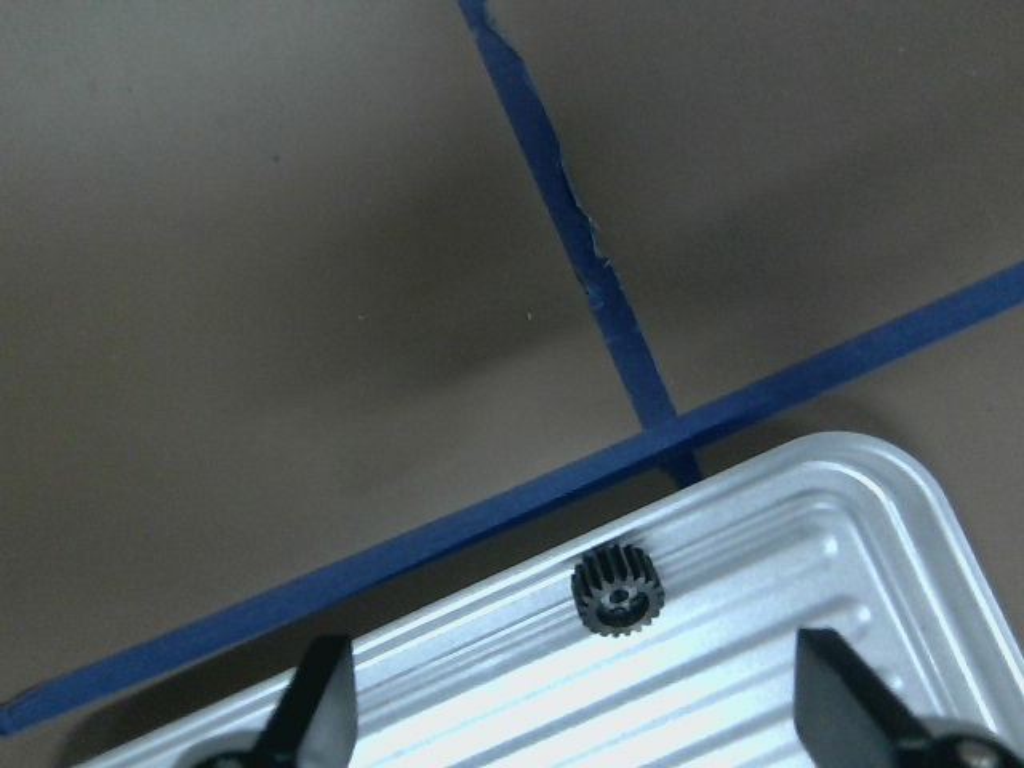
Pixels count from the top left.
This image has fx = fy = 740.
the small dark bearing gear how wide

The width of the small dark bearing gear is 0.022 m.

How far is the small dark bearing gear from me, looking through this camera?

Seen from the camera, the small dark bearing gear lies at a depth of 0.184 m.

